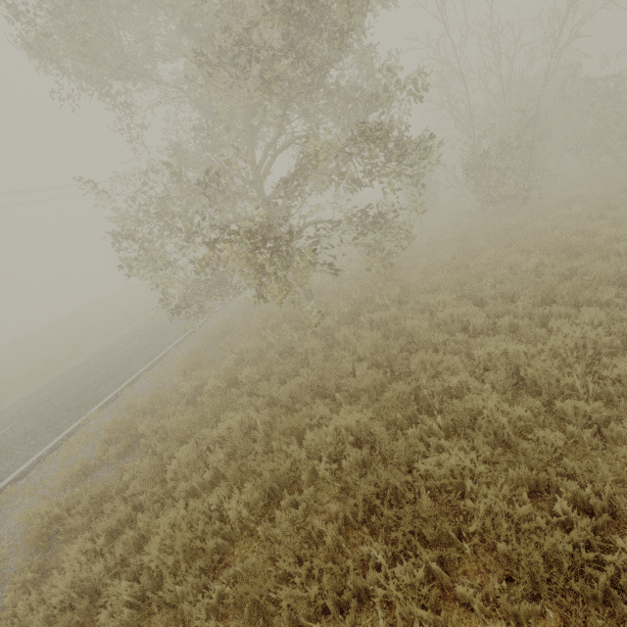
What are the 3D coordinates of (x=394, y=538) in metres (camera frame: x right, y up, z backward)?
(0.91, -2.54, -3.54)

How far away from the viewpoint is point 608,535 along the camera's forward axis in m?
3.13

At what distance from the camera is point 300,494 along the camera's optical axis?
4.88 metres

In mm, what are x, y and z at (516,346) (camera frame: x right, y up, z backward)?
(3544, -572, -5465)

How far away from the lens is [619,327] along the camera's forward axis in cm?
530

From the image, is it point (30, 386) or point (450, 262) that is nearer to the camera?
point (450, 262)

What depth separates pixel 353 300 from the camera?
9.80 metres

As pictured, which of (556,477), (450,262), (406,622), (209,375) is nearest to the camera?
(406,622)

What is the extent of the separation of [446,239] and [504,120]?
5.43 meters

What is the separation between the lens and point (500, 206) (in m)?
16.0

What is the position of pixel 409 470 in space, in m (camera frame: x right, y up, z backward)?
(1.40, -2.31, -4.61)

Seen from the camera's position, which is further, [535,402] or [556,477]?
[535,402]

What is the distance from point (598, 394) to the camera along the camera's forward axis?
15.2 ft

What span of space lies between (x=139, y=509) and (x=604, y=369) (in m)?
8.10

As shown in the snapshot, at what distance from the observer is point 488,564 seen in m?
3.25

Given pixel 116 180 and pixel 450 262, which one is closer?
pixel 116 180

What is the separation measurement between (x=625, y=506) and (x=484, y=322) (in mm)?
4542

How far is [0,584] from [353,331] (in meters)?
7.98

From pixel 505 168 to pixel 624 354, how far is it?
11.0m

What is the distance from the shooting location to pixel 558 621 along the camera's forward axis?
2.76 metres

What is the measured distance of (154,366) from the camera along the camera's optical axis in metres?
12.1

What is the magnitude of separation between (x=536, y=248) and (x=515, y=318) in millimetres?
3395

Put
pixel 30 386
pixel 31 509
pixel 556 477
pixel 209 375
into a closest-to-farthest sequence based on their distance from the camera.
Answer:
pixel 556 477 → pixel 31 509 → pixel 209 375 → pixel 30 386
